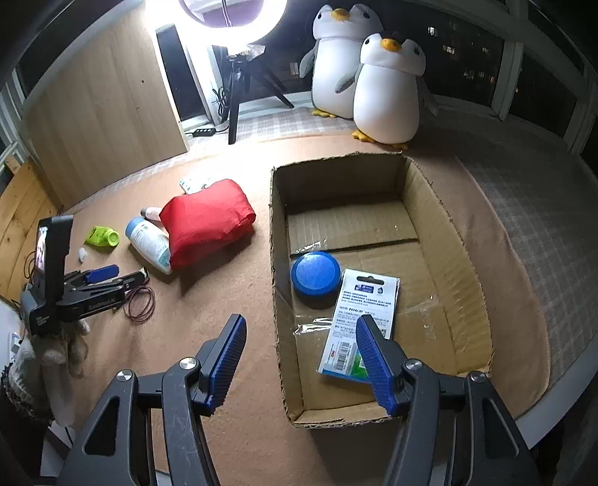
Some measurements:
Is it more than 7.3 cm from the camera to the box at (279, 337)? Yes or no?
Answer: yes
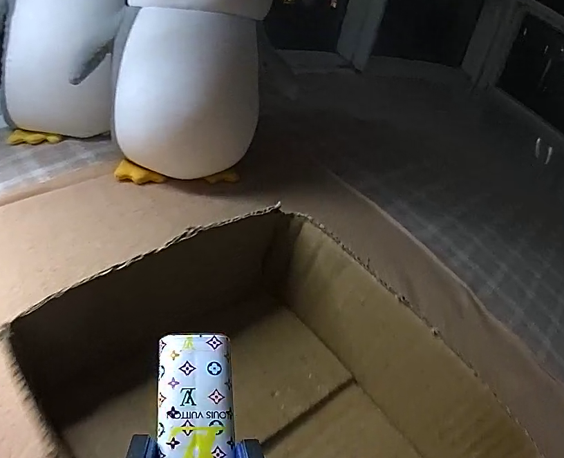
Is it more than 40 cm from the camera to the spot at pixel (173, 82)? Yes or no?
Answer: no
